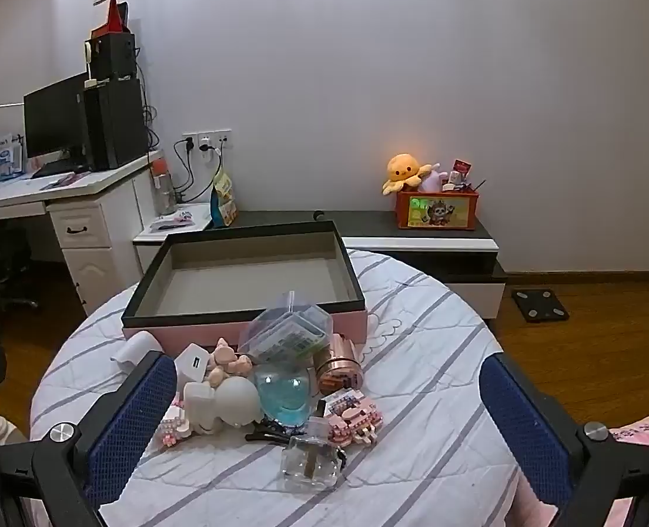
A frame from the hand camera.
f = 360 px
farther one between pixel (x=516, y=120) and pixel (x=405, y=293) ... pixel (x=516, y=120)
